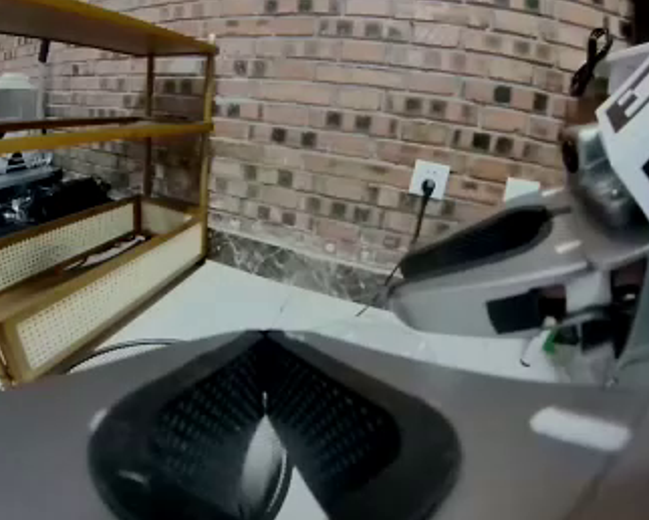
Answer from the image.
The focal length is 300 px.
camera depth of pixel (345, 196): 82.0 cm
camera proximity pixel (242, 250) vs pixel (33, 275): pixel (33, 275)
closest to lens, pixel (361, 65) or pixel (111, 134): pixel (111, 134)
farther object (pixel (337, 279) | pixel (398, 168)): pixel (337, 279)
